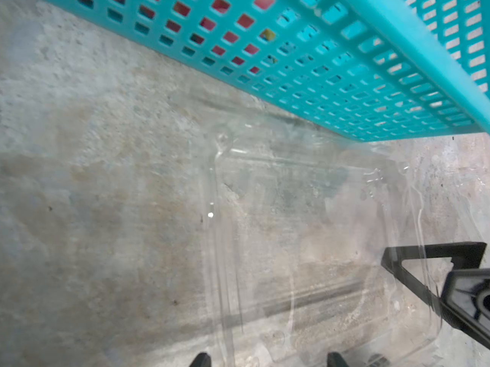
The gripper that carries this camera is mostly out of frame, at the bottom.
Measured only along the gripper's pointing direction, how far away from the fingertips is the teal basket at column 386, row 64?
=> 6.5 cm or so.
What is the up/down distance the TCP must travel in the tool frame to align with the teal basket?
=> 9.4 cm up in the tool frame.
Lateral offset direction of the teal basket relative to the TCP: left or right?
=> right
